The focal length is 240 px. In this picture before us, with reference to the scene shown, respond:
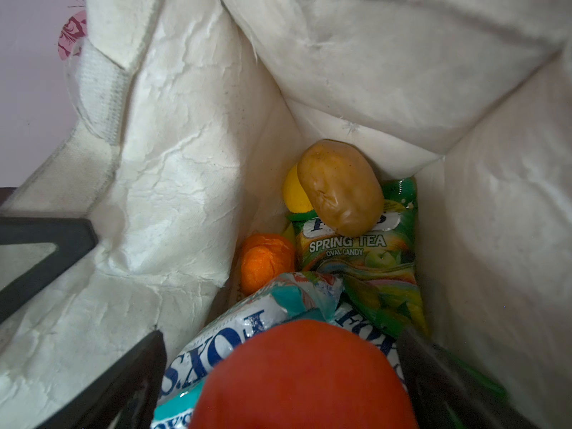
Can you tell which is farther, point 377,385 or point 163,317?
point 163,317

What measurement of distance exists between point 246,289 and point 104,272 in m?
0.107

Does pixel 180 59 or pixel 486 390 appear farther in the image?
pixel 180 59

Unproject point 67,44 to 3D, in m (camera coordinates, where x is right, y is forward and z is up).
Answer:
(-0.374, 0.391, 0.272)

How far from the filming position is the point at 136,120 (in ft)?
0.385

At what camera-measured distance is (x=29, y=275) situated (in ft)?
0.371

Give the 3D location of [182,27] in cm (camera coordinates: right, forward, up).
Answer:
(-4.8, 10.7, 8.1)

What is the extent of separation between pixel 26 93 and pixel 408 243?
22.73 inches

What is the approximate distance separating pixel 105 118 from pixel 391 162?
20.5 centimetres

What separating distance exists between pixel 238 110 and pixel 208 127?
0.026 metres

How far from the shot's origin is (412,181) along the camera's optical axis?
0.742ft

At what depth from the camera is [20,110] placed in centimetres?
36.5

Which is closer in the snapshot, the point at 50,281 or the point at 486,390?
the point at 486,390

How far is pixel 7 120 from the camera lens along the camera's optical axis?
356mm

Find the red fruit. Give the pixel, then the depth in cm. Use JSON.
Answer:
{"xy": [301, 374], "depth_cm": 7.8}

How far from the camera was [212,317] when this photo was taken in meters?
0.189

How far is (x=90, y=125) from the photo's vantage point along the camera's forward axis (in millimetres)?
113

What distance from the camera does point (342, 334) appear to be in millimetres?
91
